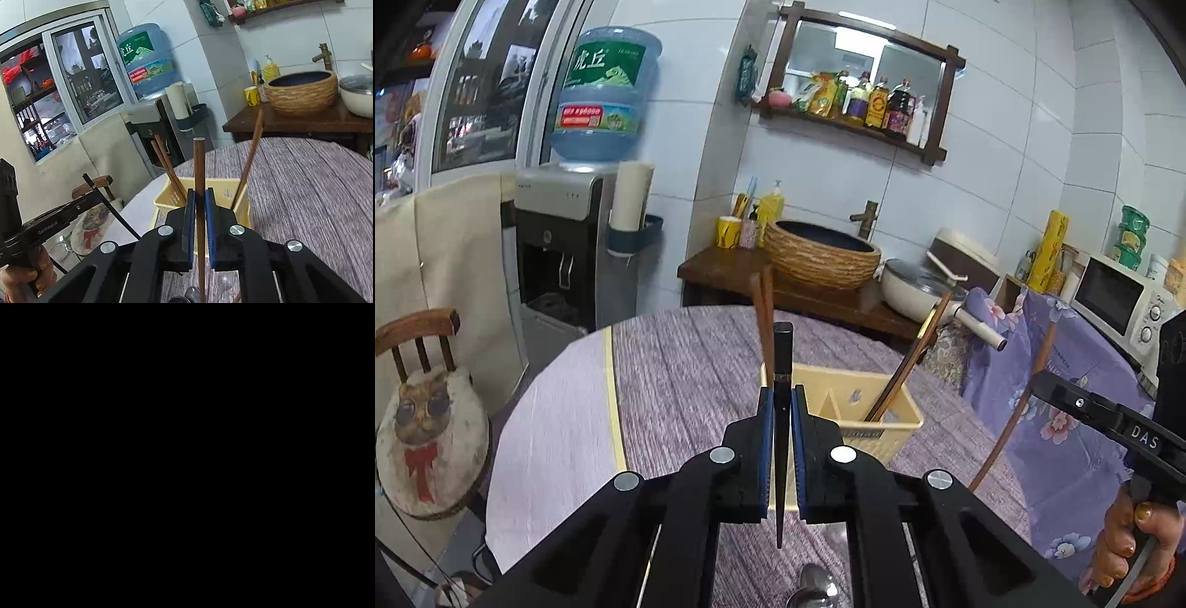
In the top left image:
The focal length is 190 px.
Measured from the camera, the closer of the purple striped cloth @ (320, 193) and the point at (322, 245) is the point at (322, 245).
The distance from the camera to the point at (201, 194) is 12 centimetres.
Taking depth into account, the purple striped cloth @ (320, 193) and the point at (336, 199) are 4 centimetres apart.
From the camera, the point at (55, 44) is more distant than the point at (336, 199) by 48 centimetres.
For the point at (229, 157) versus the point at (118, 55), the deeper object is the point at (118, 55).
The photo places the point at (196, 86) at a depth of 100 centimetres.
